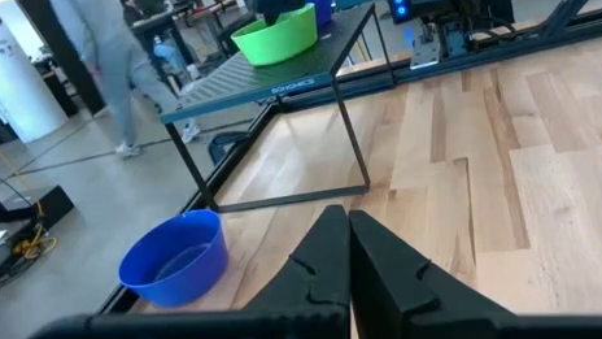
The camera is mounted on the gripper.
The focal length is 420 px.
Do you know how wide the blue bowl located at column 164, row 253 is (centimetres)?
Roughly 11.4 cm.

